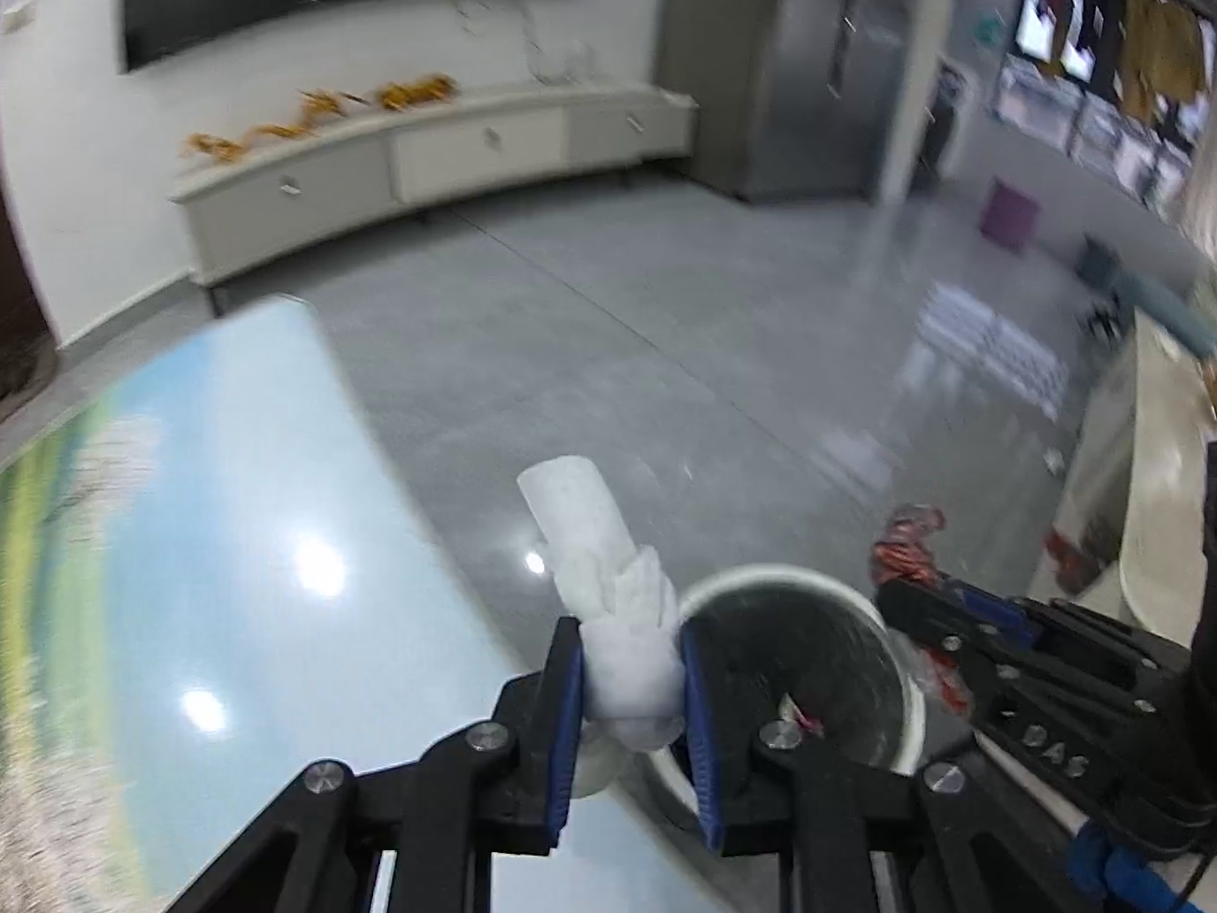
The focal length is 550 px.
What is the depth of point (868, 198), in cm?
229.2
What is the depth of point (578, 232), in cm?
154.5
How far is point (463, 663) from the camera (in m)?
0.203
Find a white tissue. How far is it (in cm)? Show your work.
Pixel: (609, 583)
Edges: (571, 613), (672, 584)
Size in the image = √((672 - 571)² + (613 - 584)²) = 105 px
True size ≈ 2.4 cm
Distance = focal length × true size / size in the image = 550 × 2.4 / 105 = 12.6 cm
